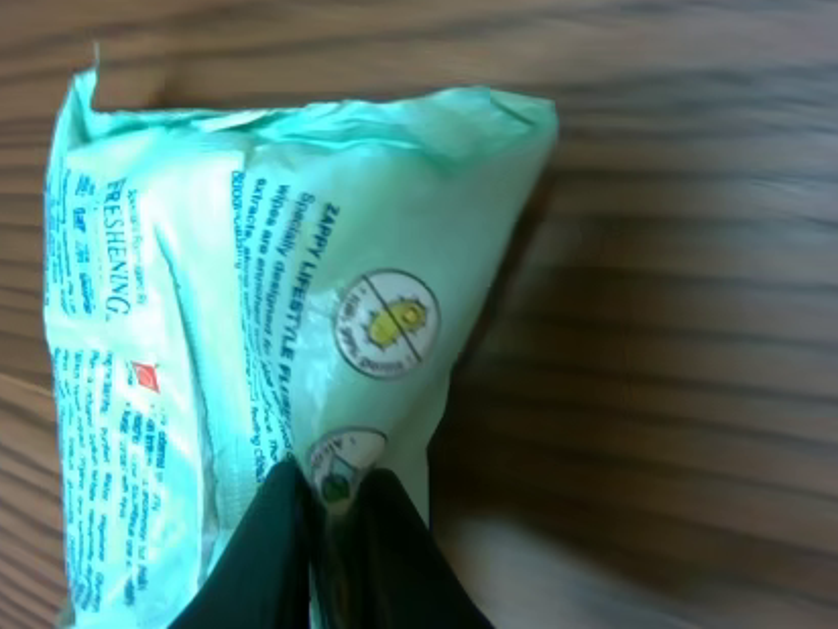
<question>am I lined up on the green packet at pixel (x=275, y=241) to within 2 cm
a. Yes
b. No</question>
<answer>b</answer>
